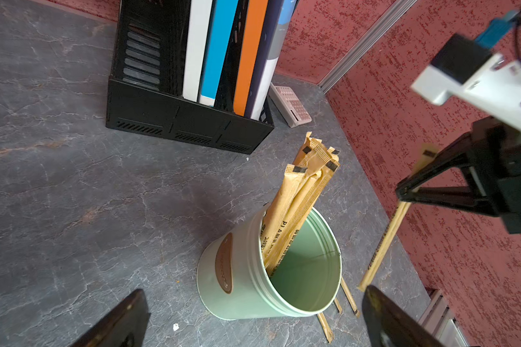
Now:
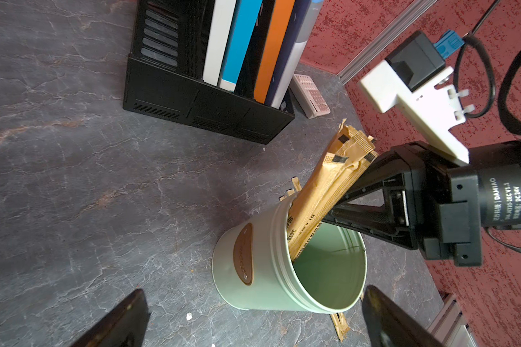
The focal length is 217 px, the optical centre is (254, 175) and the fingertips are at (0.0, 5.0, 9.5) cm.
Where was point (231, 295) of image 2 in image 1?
[214, 304]
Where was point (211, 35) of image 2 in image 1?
[188, 55]
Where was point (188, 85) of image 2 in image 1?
[169, 102]
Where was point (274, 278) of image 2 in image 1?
[252, 286]
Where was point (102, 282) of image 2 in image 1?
[87, 298]
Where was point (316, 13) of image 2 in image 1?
[283, 32]
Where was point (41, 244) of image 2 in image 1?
[24, 263]
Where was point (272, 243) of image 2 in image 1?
[248, 251]
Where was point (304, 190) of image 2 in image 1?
[275, 199]
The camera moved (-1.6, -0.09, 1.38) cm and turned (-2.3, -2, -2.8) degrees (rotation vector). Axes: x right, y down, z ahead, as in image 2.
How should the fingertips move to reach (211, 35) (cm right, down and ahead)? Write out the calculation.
Same point in image 1: (188, 55)
Lens distortion: small, but non-square pixels can throw off triangulation
Depth by eye ≈ 24.5 cm
Right of the camera ≈ -4.8 cm
Down from the camera ≈ -14.8 cm
Offset = (right, down, depth) − fingertips = (-4.8, -14.8, 24.5) − (0.0, 5.0, 9.5) = (-4.8, -19.8, 15.0) cm
Between the fingers? no
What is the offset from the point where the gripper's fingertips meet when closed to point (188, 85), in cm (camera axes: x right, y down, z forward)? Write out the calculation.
Same point in image 1: (169, 102)
Lens distortion: small
Without the rotation = (169, 102) rotated by (2.3, 2, 2.8) degrees = (180, 89)
Shift in x = 180 − 188 = -8 px, too small to triangulate
Depth by eye ≈ 28.5 cm
Right of the camera ≈ -8.6 cm
Down from the camera ≈ -11.0 cm
Offset = (right, down, depth) − fingertips = (-8.6, -11.0, 28.5) − (0.0, 5.0, 9.5) = (-8.6, -16.0, 19.0) cm
Between the fingers? no
